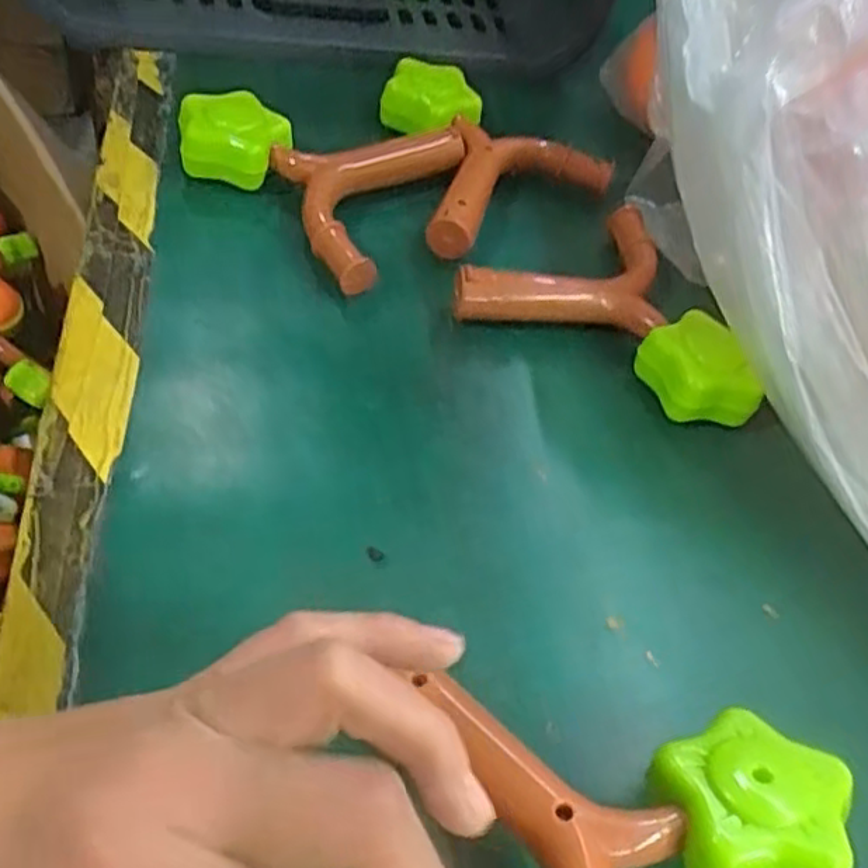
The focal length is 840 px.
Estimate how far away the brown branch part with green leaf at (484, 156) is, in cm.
55.7
